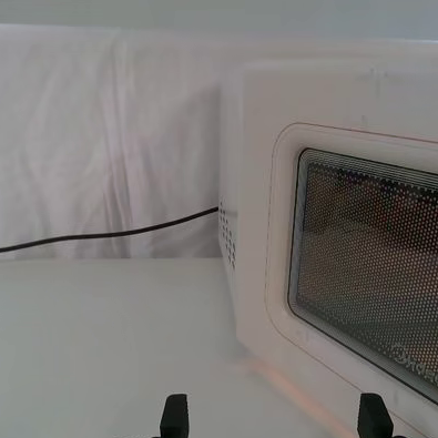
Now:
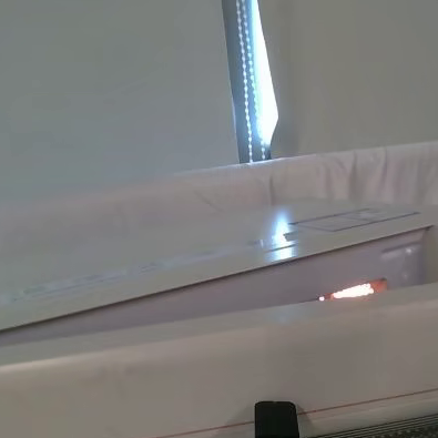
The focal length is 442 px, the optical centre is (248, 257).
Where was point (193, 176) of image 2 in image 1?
[415, 44]
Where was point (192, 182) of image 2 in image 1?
[413, 48]
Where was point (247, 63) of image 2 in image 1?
out of view
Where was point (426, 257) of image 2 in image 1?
out of view
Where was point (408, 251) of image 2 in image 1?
out of view
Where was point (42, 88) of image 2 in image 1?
out of view
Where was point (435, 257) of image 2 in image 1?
out of view
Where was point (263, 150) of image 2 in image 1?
out of view
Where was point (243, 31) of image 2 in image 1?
out of view
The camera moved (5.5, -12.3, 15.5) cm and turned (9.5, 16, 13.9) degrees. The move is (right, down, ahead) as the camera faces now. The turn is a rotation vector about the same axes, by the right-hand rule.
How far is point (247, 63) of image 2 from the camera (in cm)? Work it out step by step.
In image 1: out of view, so can't triangulate
Estimated depth: about 78.9 cm
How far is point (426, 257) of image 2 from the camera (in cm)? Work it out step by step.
In image 1: out of view, so can't triangulate
Estimated depth: about 31.4 cm
